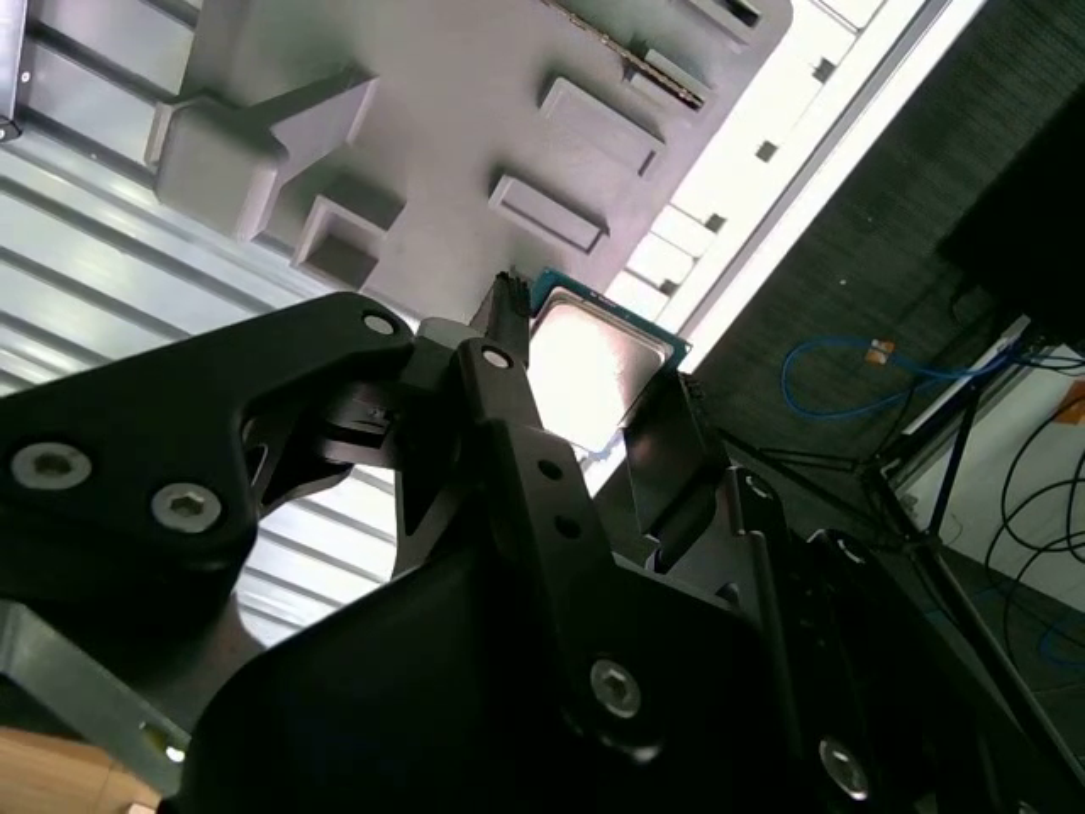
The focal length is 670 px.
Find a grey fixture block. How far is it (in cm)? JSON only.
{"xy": [570, 105], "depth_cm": 29.0}
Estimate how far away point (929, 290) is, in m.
1.247
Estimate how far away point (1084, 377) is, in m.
1.165
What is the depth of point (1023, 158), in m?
1.114
